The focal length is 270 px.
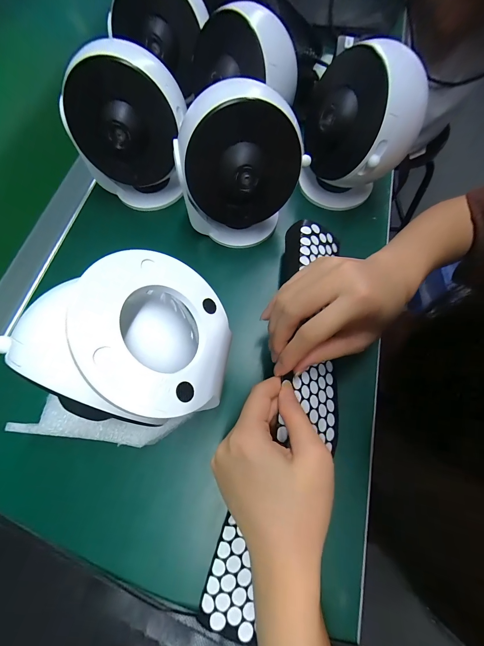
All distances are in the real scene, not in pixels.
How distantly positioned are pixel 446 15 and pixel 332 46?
23.8 cm

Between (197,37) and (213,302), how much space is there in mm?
293

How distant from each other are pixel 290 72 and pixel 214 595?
446 millimetres

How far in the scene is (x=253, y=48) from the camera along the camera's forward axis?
23.1 cm

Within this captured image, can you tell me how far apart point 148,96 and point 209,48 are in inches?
3.74

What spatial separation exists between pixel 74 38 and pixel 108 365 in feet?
6.19

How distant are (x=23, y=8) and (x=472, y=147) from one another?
1833mm

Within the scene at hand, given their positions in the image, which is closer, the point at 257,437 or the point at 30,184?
the point at 257,437

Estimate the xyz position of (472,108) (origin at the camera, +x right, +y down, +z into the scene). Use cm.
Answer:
(55.7, -51.6, 65.3)

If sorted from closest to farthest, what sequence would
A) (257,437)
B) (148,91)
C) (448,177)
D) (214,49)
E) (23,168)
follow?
(257,437) < (148,91) < (214,49) < (448,177) < (23,168)

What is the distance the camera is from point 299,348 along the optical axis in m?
0.18

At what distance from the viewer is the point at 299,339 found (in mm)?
174

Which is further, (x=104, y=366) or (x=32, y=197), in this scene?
(x=32, y=197)

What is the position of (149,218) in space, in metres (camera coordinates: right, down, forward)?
(-0.105, -0.119, 0.309)

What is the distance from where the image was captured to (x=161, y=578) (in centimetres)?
20.2

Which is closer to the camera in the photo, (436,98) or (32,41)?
(436,98)

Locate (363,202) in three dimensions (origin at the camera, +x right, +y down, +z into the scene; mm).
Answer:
(138, -137, 307)

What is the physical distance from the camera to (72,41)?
1255mm

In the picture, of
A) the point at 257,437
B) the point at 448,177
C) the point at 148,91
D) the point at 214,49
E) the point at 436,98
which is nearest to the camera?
the point at 257,437

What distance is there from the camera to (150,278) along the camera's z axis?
0.14m

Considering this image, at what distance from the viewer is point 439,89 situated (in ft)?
1.93

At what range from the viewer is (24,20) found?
1.19 meters

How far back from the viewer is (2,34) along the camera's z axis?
1.21 metres
